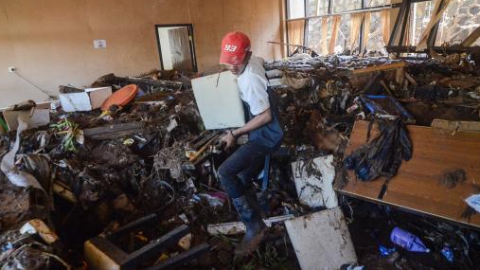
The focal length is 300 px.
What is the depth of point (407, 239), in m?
2.635
